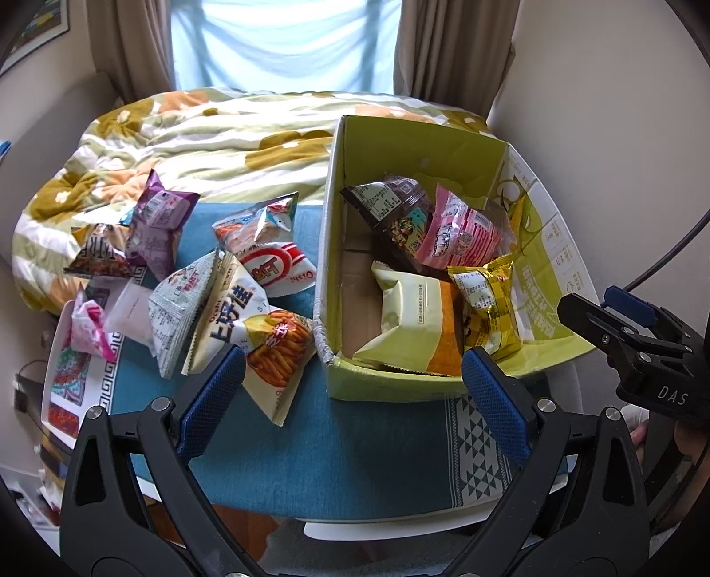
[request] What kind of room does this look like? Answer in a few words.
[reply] A bedroom
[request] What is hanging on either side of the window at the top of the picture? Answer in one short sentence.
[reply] Brownish-grey curtains are hanging there.
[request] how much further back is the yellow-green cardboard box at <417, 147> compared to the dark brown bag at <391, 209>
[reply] 58 mm
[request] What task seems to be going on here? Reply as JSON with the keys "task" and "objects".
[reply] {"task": "moving packets between the table and a box", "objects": ["snack packets", "cardboard box"]}
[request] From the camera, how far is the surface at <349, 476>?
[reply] 200 mm
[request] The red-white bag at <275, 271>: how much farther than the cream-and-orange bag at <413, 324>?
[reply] 40 mm
